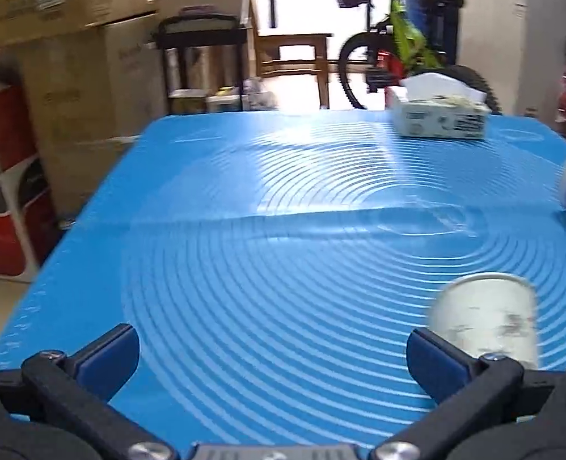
### Please compare point (197, 380) and the cup and say which is nearer to the camera. If something is missing from the image, reply "none".
the cup

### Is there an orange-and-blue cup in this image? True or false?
false

### Point to the blue mat. If something is missing from the image, reply "none".
(275, 256)

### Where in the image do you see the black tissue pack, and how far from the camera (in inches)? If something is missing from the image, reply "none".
none

